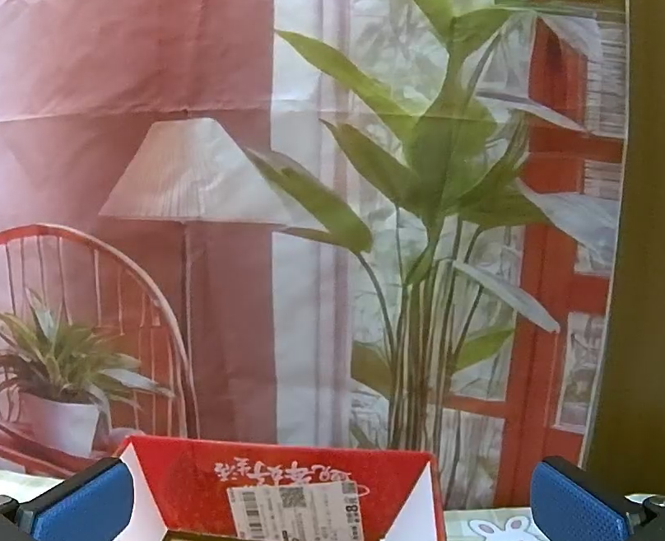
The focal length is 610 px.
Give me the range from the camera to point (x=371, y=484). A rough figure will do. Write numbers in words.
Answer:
Five hundred sixty-four millimetres
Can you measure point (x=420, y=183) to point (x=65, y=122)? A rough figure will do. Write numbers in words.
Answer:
Four hundred forty-two millimetres
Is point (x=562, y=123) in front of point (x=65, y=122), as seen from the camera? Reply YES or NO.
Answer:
YES
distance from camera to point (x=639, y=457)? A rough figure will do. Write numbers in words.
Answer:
Six hundred ninety-five millimetres
